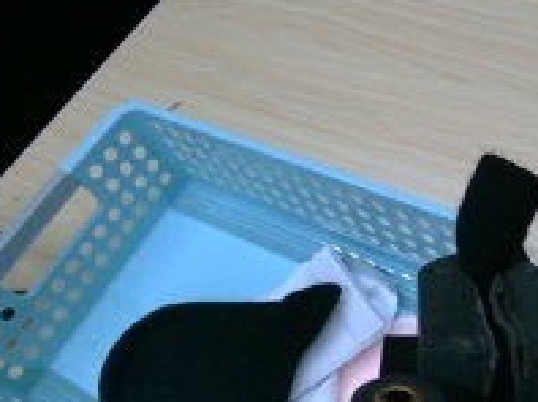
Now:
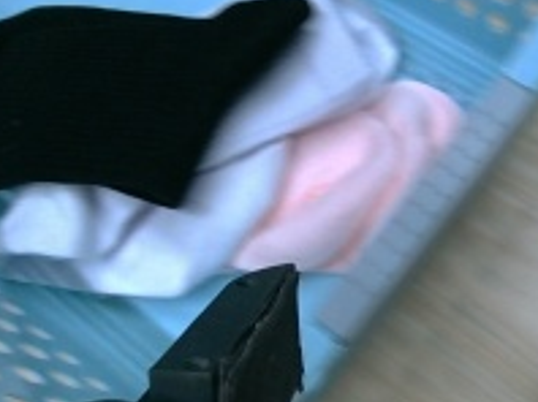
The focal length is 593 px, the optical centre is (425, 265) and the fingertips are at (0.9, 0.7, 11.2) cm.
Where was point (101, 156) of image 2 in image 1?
out of view
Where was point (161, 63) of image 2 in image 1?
[255, 339]
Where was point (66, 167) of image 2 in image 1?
out of view
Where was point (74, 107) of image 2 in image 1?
[203, 375]
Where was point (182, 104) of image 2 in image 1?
[272, 365]
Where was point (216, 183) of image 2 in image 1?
out of view
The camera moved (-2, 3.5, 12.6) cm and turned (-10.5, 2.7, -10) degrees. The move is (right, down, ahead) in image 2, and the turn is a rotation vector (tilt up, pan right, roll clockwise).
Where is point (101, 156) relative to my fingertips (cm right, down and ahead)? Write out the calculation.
Match in image 1: out of view, so can't triangulate
Depth ≈ 20.7 cm
Right of the camera = (x − centre x) × depth ÷ focal length = (101 − 425) × 20.7 ÷ 593 = -11.3 cm
Down from the camera = (y − centre y) × depth ÷ focal length = (156 − 265) × 20.7 ÷ 593 = -3.8 cm
Offset = (right, down, depth) − fingertips = (-11.3, -3.8, 20.7) − (0.9, 0.7, 11.2) = (-12.2, -4.5, 9.5) cm
Would the fingertips close on that exact spot? no
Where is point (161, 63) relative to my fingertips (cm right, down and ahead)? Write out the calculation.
Match in image 1: (255, 339)
Lens distortion: small
Corrected for the turn = (255, 339) rotated by (10.5, -2.7, 10) degrees = (224, 197)
Parallax in y = 197 − 63 = 134 px
Pixels from centre = 197 − 265 = -68 px
Depth = (focal length × move down − pixels from centre × move ahead) ÷ parallax = (593 × 3.5 − (-68) × 12.6) ÷ 134 = (2075.5 − (-856.8)) ÷ 134 = 2932.3 ÷ 134 = 21.9 cm
Right of the camera = (x − centre x) × depth ÷ focal length = (161 − 425) × 21.9 ÷ 593 = -9.7 cm
Down from the camera = (y − centre y) × depth ÷ focal length = (63 − 265) × 21.9 ÷ 593 = -7.5 cm
Offset = (right, down, depth) − fingertips = (-9.7, -7.5, 21.9) − (0.9, 0.7, 11.2) = (-10.6, -8.2, 10.7) cm
Would the fingertips close on that exact spot? no
